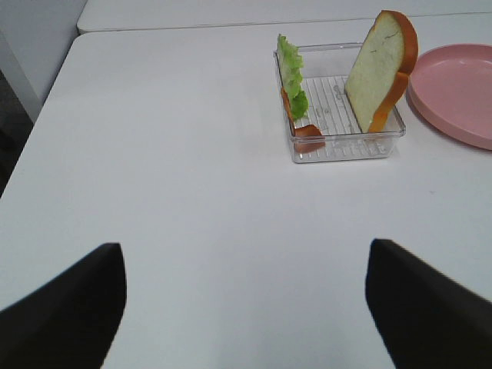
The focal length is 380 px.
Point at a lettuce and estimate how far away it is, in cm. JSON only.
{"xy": [290, 64], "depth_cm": 48.1}
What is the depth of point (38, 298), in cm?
8.4
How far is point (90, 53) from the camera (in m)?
0.648
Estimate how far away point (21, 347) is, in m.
0.066
